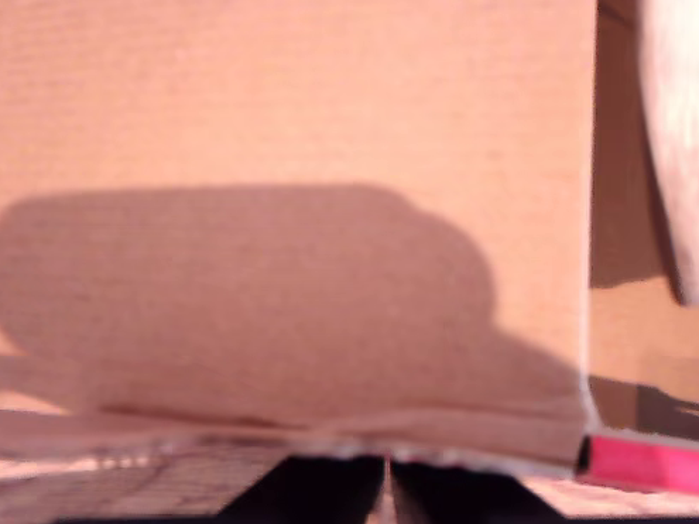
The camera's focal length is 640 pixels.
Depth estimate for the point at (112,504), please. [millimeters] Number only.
185

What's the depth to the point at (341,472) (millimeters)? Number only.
90

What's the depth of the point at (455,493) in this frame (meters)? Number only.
0.082

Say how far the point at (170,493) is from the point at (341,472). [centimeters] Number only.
11.7

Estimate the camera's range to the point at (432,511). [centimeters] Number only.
8.1

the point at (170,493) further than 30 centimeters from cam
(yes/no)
No

